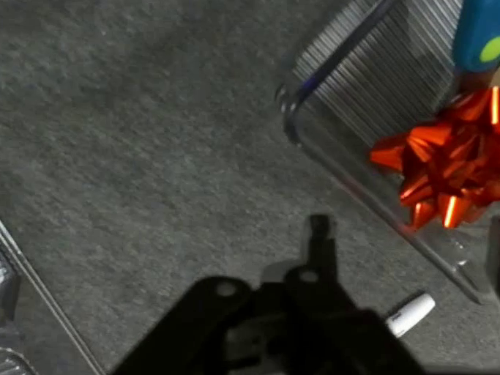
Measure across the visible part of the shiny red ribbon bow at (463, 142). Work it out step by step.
True size ≈ 4.0 cm
Endpoints: (444, 108), (495, 201)
Apparent size = √((495 − 444)² + (201 − 108)²) = 106 px
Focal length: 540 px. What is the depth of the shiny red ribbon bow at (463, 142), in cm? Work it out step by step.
Distance from the camera = focal length × true size ÷ apparent size = 540 × 4.0 ÷ 106 = 20.4 cm
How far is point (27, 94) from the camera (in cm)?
18.5
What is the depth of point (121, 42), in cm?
18.7
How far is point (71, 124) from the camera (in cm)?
19.4
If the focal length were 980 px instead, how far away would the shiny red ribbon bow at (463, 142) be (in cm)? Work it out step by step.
Distance from the camera = focal length × true size ÷ apparent size = 980 × 4.0 ÷ 106 = 37.0 cm
